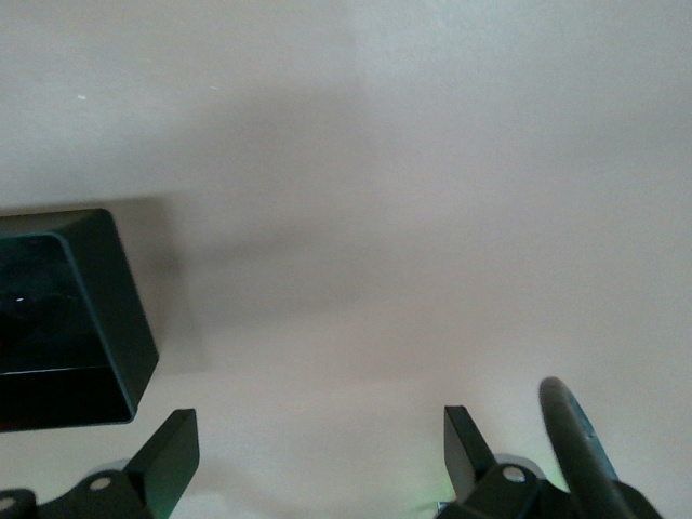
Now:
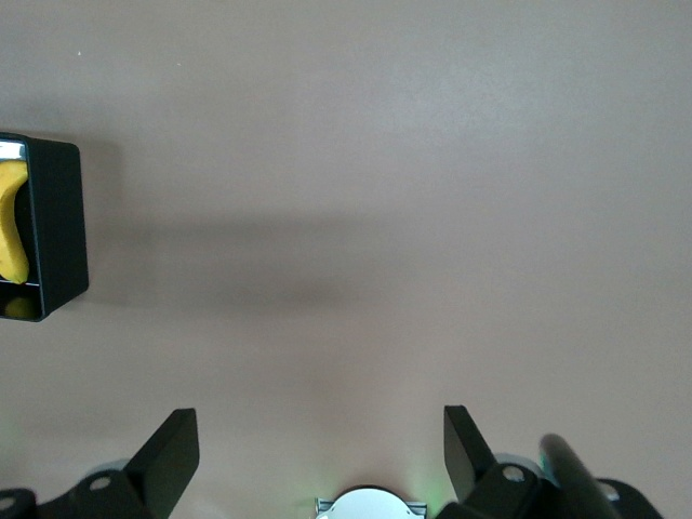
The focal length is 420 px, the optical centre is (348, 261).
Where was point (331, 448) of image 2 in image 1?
hidden
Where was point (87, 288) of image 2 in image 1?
[158, 358]
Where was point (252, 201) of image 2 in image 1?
[332, 235]
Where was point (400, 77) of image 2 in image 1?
[501, 56]
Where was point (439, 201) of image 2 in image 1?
[554, 197]
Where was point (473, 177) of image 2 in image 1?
[594, 163]
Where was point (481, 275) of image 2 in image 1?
[604, 267]
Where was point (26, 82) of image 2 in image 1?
[26, 145]
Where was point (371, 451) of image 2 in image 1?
hidden
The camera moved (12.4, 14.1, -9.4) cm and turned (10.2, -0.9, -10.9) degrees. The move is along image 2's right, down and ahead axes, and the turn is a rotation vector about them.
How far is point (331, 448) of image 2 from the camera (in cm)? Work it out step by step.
Match in image 1: hidden, so can't triangulate
Depth ~ 69.1 cm
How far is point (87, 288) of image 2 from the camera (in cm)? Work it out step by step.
Match in image 1: (158, 358)
Lens distortion: small
With the camera's turn undone = (158, 358) rotated by (-10.2, 0.9, 10.9) degrees = (134, 400)
Parallax in y = 400 - 288 = 112 px
Pixels from centre = 400 - 261 = 139 px
Depth = (focal length * move down - pixels from centre * move ahead) / parallax = (420 * 14.1 - 139 * (-9.4)) / 112 = (5922 - (-1306.6)) / 112 = 7228.6 / 112 = 64.5 cm
